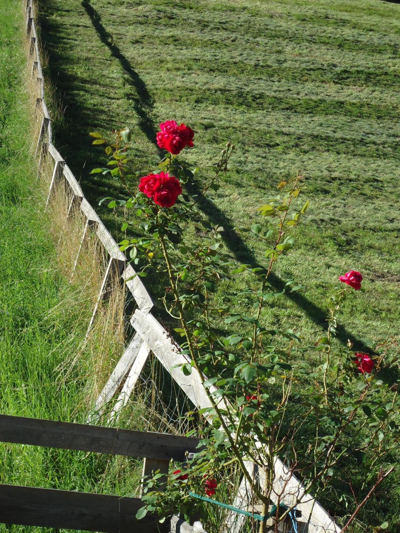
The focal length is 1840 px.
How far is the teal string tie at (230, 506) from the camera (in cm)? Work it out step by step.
Edge pixels: (189, 494), (264, 519)
Physical size: about 24.6 cm
Size in the image = sqrt((264 - 189)^2 + (519 - 494)^2) = 79 px
Depth = focal length * physical size / size in the image = 1840 * 24.6 / 79 = 573.0 cm
